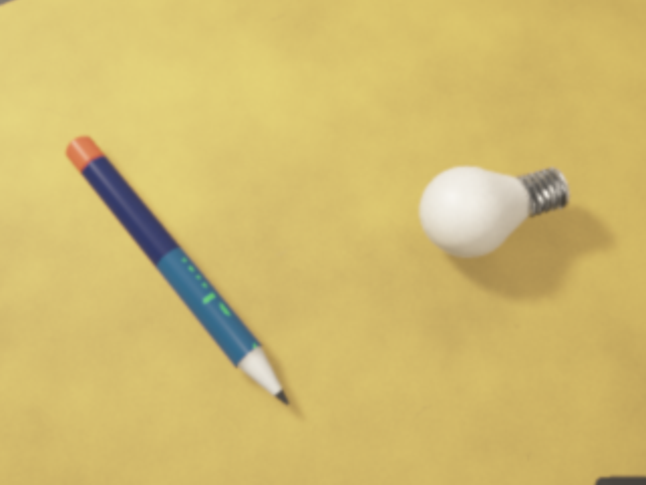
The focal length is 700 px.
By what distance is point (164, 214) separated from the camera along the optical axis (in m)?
0.239

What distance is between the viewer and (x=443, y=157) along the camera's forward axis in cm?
24.9

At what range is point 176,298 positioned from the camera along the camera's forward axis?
23.1 cm

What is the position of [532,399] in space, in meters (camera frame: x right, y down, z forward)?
(0.063, 0.047, 0.227)

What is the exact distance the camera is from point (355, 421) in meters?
0.222

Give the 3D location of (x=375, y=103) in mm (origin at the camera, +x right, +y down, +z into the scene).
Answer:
(19, -51, 254)

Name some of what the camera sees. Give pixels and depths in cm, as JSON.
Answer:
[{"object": "pen", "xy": [174, 264], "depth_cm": 22.3}, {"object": "bulb", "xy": [486, 206], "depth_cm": 21.4}]

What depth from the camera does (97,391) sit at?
0.725ft

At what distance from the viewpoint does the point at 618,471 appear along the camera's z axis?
0.222 meters

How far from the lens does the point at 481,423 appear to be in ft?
0.735

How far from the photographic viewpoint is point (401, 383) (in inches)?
8.90
